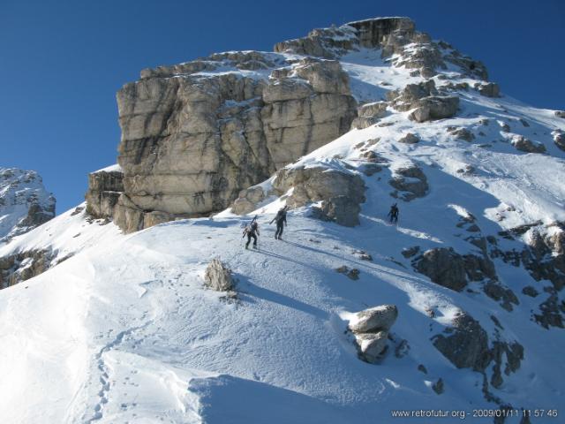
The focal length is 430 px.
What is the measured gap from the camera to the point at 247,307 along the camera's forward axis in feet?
46.9

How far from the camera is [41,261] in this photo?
64.8 metres

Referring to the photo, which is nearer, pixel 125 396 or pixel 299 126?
pixel 125 396

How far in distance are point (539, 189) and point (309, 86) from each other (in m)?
38.4

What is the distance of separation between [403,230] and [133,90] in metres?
52.9

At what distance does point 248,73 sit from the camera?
69.3m

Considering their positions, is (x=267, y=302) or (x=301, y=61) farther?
(x=301, y=61)

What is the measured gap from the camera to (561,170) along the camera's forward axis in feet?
115

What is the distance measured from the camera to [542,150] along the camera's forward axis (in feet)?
127

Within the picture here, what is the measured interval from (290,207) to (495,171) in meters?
18.3

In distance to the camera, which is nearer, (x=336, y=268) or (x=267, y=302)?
(x=267, y=302)

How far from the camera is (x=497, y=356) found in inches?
671

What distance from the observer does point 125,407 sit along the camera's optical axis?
365 inches

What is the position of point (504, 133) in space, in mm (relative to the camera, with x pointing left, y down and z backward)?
(-21297, -7494, -41344)

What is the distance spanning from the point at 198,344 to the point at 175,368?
149 cm

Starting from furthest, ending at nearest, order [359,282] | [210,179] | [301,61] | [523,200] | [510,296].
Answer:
1. [301,61]
2. [210,179]
3. [523,200]
4. [510,296]
5. [359,282]

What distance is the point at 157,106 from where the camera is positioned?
64.1 metres

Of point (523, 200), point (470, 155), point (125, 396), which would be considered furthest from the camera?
point (470, 155)

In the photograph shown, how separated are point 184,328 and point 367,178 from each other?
22294mm

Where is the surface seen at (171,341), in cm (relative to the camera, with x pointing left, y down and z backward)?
(316, 369, -1228)

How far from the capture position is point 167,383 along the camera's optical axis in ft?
33.3

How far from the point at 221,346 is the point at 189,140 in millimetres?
50075

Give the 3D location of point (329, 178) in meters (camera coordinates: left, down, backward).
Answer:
(-3.18, -2.23, -29.05)
